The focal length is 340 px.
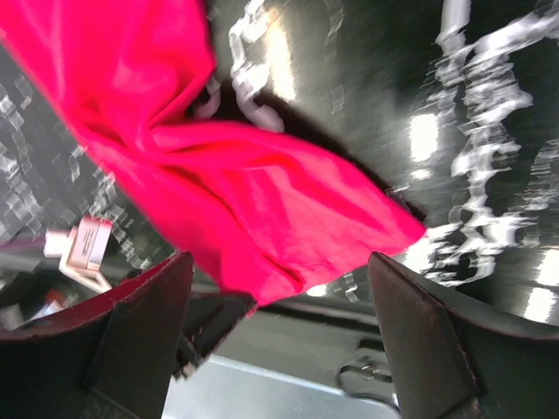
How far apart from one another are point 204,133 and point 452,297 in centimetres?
18.0

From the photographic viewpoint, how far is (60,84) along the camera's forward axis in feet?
0.780

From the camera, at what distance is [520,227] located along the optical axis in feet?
0.709

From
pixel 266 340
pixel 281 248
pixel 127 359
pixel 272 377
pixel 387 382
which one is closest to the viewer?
pixel 127 359

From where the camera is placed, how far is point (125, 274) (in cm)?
42.8

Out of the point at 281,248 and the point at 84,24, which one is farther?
the point at 281,248

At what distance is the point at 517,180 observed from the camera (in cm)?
19.9

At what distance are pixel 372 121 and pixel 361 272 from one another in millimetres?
132

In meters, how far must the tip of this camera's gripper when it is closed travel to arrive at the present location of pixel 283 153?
0.096

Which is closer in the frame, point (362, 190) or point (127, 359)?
point (127, 359)

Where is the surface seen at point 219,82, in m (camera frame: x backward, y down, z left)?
(-0.228, -0.088, 0.042)

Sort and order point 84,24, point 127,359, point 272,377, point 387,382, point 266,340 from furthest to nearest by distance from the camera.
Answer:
point 272,377 > point 266,340 > point 387,382 > point 84,24 > point 127,359

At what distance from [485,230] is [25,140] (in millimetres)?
414

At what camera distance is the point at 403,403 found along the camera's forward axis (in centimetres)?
10.8

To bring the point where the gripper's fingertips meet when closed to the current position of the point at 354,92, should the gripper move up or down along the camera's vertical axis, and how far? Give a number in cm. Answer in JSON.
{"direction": "up", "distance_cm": 9.1}

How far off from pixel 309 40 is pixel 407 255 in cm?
16.6

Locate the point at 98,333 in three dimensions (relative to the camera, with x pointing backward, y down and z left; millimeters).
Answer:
(-74, 26, 40)

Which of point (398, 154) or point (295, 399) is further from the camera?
point (295, 399)

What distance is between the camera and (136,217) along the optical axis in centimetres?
34.9

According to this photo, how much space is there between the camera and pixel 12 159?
363mm

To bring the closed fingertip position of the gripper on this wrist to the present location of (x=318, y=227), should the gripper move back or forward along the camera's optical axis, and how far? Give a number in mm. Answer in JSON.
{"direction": "forward", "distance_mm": 106}

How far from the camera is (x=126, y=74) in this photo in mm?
225

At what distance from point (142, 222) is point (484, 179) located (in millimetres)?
303

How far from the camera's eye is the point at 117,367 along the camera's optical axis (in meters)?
0.082

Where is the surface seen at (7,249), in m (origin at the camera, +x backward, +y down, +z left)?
(-0.501, 0.053, 0.408)

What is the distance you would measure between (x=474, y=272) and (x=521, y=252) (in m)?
0.034

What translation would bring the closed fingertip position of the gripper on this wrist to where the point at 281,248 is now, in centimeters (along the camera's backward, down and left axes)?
(-12.9, 0.9, -0.1)
